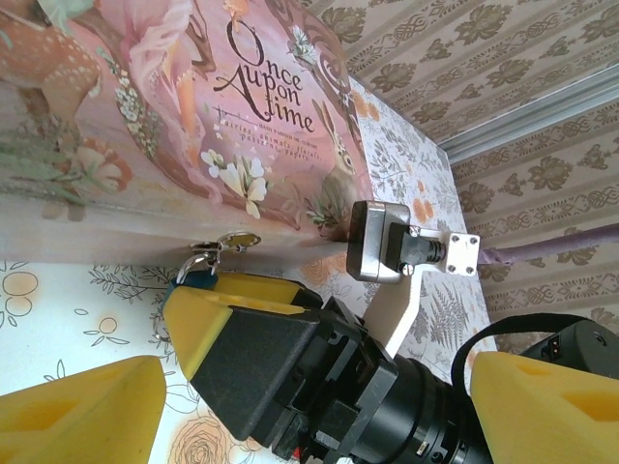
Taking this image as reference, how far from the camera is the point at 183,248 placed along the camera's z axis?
183 millimetres

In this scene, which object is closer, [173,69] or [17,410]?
[17,410]

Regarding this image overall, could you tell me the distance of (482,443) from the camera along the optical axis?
17.4 cm

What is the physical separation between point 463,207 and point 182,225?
0.738 m

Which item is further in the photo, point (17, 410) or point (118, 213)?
point (118, 213)

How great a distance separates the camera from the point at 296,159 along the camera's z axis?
21.1cm

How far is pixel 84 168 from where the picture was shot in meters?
0.123

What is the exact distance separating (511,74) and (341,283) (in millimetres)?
501

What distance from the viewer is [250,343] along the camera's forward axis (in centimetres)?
15.4

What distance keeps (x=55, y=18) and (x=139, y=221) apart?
74mm

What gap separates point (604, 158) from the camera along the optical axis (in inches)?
25.33

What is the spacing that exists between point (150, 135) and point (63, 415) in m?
0.104

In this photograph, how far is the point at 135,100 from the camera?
0.468 feet

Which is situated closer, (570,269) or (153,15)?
(153,15)

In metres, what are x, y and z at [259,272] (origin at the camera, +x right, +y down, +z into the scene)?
(-0.040, 0.030, 0.283)

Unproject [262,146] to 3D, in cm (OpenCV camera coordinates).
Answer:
(-2.6, -4.4, 19.2)

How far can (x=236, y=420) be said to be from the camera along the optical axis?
0.510ft

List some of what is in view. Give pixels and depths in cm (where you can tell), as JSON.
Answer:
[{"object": "thin wire ring", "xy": [157, 334]}, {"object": "padlock", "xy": [198, 276], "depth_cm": 19.7}]
